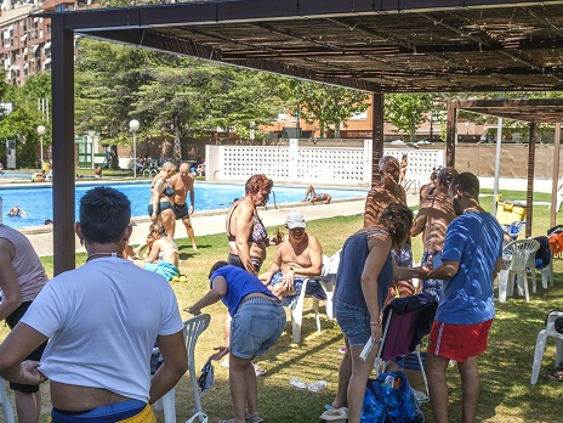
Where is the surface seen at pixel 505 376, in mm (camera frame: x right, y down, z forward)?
(1938, 1424, 6691)

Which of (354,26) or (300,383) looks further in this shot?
(300,383)

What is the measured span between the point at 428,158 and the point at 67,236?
31318 millimetres

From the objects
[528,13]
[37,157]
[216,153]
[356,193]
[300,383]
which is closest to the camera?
[528,13]

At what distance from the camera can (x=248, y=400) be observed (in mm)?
5301

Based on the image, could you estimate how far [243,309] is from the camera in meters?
4.90

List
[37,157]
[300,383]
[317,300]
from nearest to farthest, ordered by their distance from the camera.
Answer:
[300,383] < [317,300] < [37,157]

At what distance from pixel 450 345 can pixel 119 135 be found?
140 feet

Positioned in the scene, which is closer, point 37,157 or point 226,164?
point 226,164

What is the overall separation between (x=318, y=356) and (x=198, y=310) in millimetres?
2394

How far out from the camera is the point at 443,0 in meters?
3.73

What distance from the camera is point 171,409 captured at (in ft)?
16.7

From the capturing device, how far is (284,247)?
297 inches

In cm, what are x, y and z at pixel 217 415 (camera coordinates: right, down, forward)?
(-46, 146, 554)

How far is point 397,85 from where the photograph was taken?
8.58 m

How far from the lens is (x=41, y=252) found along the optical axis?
42.7 ft

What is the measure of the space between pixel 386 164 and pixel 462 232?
2215 millimetres

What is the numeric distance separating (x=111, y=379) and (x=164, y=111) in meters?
41.6

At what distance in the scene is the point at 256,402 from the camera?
5.43 meters

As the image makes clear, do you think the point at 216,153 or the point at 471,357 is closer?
the point at 471,357

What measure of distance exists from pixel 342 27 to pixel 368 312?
1745mm

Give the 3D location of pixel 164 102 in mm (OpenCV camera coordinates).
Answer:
(-6472, -5980, 43378)

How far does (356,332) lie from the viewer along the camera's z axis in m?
4.93
